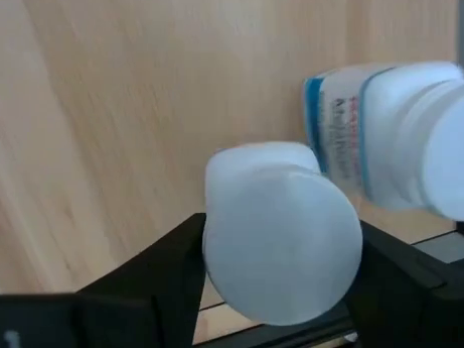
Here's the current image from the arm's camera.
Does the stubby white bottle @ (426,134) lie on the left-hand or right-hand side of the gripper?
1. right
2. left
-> 1
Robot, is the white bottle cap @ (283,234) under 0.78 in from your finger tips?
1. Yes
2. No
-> 2
